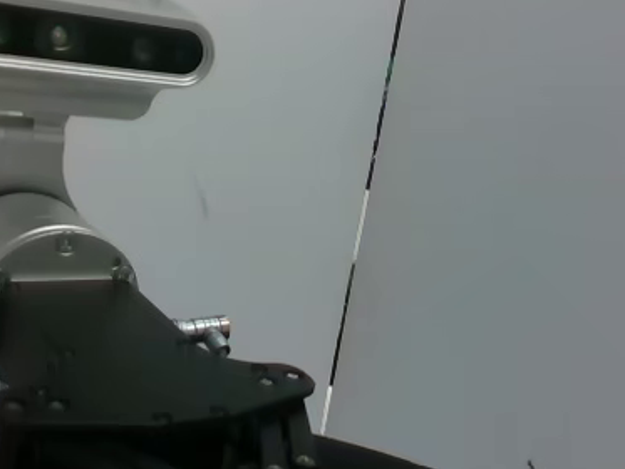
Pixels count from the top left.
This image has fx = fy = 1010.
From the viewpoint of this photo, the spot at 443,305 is 32.9 inches away.
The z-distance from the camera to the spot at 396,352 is 34.1 inches.
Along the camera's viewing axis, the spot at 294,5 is 36.8 inches out.
